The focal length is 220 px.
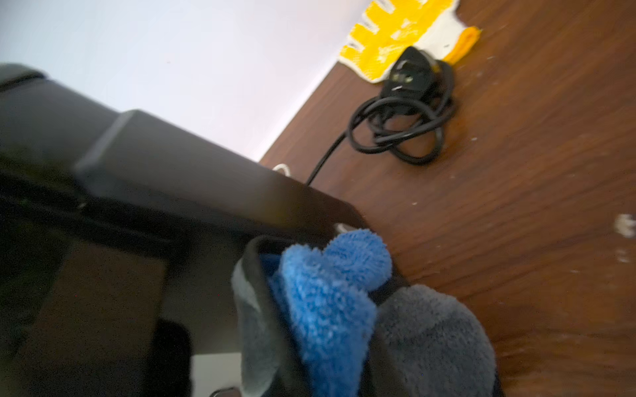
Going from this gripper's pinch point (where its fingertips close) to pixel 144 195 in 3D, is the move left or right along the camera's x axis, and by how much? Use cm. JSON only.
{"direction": "left", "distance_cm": 7.6}

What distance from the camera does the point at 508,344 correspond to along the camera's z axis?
0.12 meters

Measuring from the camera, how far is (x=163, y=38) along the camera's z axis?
33.5 centimetres

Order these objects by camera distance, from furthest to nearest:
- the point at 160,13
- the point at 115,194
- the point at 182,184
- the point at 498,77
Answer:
the point at 160,13, the point at 498,77, the point at 182,184, the point at 115,194

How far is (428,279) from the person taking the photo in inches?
6.56

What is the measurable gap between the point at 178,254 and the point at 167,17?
0.38 m

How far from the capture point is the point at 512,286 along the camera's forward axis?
0.429ft

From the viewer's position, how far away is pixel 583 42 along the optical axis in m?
0.14

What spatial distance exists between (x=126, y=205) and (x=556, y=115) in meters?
0.23

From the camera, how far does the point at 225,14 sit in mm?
329

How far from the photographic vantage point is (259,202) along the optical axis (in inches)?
5.36

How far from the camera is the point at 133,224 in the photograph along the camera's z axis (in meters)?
0.09

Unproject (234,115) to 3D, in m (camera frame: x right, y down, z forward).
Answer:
(-0.187, -0.158, 0.449)

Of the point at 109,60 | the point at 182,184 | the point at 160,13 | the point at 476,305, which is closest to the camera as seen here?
the point at 182,184

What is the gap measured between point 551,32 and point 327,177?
22.5 cm

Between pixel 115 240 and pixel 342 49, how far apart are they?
1.193 ft

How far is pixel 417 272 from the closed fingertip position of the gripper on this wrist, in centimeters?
10.5

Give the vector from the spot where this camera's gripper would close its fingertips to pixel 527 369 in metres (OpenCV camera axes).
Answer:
(0.105, 0.033, 0.022)

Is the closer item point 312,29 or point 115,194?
point 115,194

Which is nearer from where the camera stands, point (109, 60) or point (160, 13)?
point (160, 13)

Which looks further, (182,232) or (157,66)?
(157,66)

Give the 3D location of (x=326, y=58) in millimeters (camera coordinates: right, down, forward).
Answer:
(-1, -236, 396)

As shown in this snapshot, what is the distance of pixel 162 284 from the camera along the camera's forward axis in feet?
0.28

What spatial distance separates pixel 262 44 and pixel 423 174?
1.101 ft

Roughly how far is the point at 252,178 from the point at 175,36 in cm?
33.6

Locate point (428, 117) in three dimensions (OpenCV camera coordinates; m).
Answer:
(0.084, -0.063, 0.184)

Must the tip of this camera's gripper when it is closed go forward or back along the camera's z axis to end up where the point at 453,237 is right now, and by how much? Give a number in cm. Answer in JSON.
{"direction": "forward", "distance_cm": 6.7}
